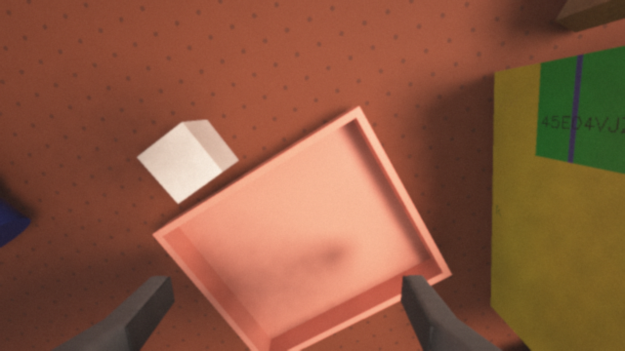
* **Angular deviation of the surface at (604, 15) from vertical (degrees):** 0
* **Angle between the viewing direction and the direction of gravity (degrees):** 15
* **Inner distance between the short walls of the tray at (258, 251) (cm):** 10.1
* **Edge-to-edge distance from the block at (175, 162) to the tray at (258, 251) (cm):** 0.6
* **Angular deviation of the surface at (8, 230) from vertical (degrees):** 0
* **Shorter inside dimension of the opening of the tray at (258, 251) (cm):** 8.5
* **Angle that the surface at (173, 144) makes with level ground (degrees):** 0
